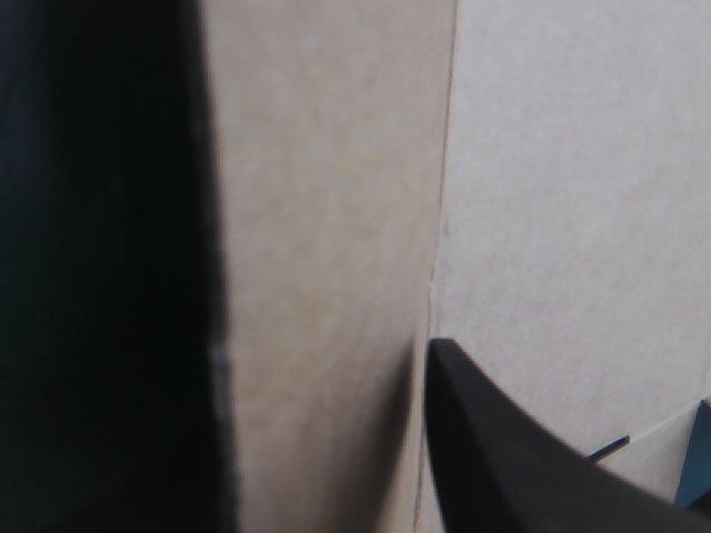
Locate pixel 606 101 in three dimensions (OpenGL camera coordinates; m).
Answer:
(0.076, 0.041, -0.165)

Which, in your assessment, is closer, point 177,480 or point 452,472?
point 177,480

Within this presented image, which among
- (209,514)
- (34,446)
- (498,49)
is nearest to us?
(209,514)

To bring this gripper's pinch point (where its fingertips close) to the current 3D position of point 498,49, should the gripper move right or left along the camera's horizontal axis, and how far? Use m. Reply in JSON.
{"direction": "right", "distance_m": 0.034}

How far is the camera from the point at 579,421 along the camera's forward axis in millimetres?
209

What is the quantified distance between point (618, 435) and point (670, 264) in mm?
75

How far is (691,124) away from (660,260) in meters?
0.05

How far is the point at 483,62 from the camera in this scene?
0.13m

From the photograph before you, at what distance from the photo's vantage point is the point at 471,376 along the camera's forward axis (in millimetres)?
98

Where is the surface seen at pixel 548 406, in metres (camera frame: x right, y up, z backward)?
(0.069, -0.059, -0.194)

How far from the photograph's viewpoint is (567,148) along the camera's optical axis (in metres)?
0.16

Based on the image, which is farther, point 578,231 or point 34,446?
point 578,231

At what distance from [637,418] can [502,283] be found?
125 millimetres

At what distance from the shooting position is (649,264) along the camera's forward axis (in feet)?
0.68

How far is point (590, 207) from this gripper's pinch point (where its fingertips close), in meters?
0.10

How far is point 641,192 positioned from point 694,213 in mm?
43

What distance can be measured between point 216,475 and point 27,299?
0.04 metres

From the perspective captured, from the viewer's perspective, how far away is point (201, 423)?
8.6cm

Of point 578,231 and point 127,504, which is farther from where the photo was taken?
point 578,231

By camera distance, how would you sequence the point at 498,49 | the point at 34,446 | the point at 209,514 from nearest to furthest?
the point at 209,514, the point at 34,446, the point at 498,49

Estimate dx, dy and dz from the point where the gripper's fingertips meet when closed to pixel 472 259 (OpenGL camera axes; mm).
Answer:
(32, 26, -31)

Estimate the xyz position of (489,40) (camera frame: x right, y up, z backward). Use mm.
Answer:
(33, 48, -132)

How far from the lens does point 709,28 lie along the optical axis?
18.5 cm

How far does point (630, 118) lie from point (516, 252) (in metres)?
0.06

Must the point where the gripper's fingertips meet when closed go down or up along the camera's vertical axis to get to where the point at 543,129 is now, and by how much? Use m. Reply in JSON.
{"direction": "up", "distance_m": 0.062}

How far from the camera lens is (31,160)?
0.278ft

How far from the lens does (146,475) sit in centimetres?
7.2
